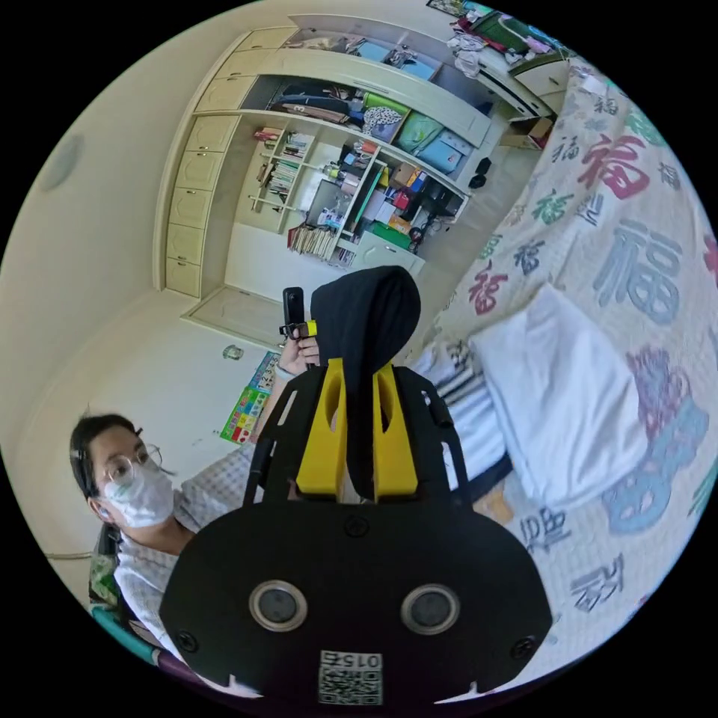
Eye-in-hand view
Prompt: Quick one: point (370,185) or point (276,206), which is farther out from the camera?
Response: point (276,206)

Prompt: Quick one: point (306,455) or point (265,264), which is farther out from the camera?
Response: point (265,264)

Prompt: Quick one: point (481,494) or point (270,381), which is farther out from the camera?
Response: point (270,381)

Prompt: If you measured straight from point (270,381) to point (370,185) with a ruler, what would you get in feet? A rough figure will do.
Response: 6 ft

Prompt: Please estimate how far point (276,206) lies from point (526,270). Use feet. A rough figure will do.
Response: 8 ft

